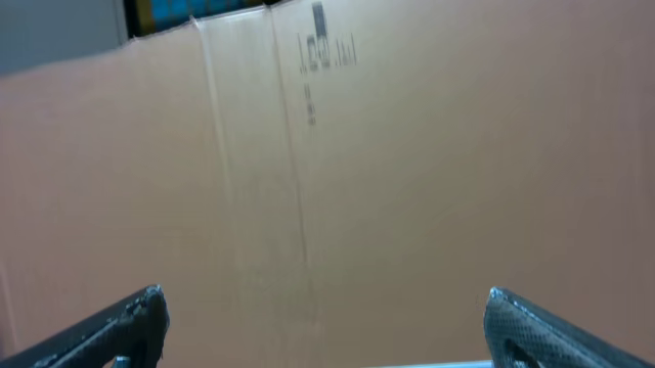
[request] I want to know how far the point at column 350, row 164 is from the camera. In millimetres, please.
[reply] approximately 638 mm
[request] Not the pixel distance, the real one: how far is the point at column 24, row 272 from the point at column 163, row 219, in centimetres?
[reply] approximately 41.9 cm
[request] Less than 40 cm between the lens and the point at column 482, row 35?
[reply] no
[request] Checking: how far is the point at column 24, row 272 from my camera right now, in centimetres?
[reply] approximately 80.5 cm
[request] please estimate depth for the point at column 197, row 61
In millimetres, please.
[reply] approximately 678 mm
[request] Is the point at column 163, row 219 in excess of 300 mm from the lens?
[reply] yes
